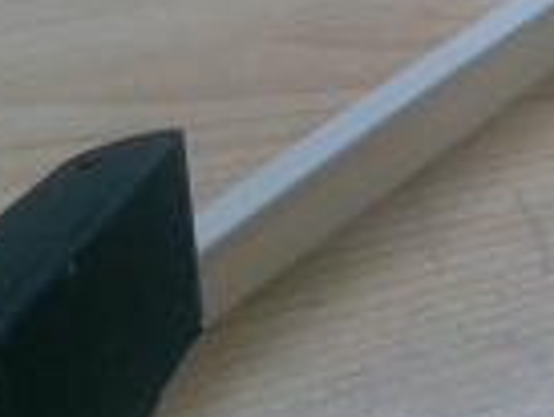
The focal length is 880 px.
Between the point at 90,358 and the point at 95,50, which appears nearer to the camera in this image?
the point at 90,358

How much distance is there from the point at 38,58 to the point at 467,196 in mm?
98

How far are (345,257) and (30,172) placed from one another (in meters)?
0.07

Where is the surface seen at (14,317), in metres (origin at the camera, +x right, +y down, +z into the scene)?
(-0.018, 0.007, 0.069)

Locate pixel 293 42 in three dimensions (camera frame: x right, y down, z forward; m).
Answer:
(0.004, -0.038, 0.201)

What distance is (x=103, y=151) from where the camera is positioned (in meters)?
0.09

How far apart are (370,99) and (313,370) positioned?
0.05 meters

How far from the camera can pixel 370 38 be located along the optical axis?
0.20m

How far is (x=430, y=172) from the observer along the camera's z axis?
0.588 ft

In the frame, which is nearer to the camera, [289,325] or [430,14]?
[289,325]

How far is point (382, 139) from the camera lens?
0.16 m

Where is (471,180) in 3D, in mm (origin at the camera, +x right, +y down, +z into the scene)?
(40, -6, 177)

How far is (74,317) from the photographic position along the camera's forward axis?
77 mm

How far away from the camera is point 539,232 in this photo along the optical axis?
0.555ft

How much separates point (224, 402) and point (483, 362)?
0.04m

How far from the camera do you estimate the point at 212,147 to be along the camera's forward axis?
0.19 meters

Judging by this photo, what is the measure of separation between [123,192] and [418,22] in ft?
0.44

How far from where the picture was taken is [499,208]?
173 millimetres

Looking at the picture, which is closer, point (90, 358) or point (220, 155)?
point (90, 358)

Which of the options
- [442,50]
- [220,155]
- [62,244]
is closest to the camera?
[62,244]

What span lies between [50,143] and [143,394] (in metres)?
0.11

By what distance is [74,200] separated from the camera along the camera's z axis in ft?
0.27

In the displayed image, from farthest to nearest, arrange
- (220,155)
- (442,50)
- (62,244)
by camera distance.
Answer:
(220,155) > (442,50) > (62,244)
